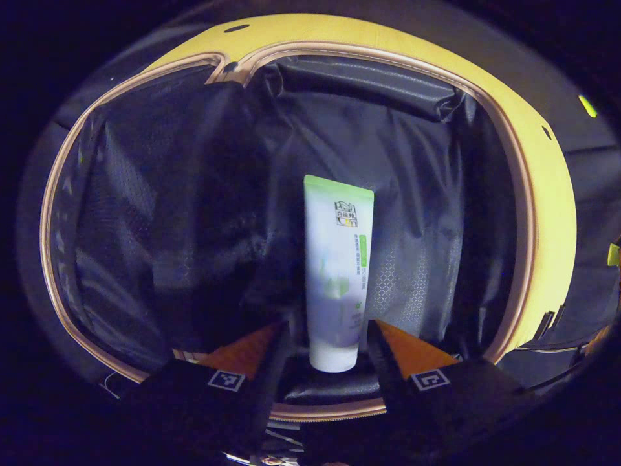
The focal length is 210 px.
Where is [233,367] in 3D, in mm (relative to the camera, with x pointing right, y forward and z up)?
(-37, 72, -70)

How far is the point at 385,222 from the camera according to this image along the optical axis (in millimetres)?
159

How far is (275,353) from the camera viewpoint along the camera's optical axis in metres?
0.090

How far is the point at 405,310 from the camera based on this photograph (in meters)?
0.160

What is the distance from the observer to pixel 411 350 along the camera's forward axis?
0.084 metres

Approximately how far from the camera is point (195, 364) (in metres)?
0.064

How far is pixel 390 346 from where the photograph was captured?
92 millimetres

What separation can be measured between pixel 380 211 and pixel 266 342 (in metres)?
0.135

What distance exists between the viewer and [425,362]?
7.0cm

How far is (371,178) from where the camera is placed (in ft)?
0.520

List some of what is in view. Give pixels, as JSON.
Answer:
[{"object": "open suitcase", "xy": [522, 194]}]

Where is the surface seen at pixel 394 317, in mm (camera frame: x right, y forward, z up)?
(74, 159, -86)
